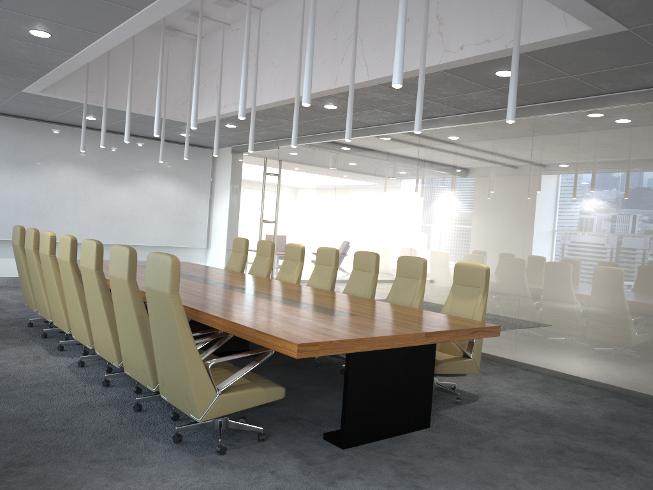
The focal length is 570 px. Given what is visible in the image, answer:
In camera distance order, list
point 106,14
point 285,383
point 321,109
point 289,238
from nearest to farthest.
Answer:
point 106,14 < point 285,383 < point 321,109 < point 289,238

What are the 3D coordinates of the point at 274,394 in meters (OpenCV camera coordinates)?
(-0.39, 1.12, 4.24)

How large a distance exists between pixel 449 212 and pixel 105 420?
5.74m

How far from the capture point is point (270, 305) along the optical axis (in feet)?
17.5

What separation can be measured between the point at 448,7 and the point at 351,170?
4.59 metres

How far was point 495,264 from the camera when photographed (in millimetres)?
7884

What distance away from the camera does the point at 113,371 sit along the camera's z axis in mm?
5972

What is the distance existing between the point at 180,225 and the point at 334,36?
25.4 ft

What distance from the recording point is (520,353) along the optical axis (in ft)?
24.7

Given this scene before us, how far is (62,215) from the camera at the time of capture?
12104 mm

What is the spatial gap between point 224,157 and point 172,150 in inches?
49.7

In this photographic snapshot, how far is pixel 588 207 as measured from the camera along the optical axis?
22.7 feet

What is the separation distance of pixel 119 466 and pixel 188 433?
0.72 m

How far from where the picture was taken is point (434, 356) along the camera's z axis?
488 cm

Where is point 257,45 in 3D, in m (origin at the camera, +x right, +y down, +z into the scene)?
(-0.93, -2.69, 7.64)

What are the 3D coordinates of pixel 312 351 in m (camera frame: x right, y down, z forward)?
(-0.09, 0.71, 3.77)

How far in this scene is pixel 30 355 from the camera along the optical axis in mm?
6380

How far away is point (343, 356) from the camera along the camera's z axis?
22.7 feet

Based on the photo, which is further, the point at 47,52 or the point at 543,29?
the point at 47,52

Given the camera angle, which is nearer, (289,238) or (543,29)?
(543,29)

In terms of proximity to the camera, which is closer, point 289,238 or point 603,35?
point 603,35

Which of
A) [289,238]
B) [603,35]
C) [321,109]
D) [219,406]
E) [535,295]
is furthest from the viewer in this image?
[289,238]

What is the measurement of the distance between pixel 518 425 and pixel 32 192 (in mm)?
10580
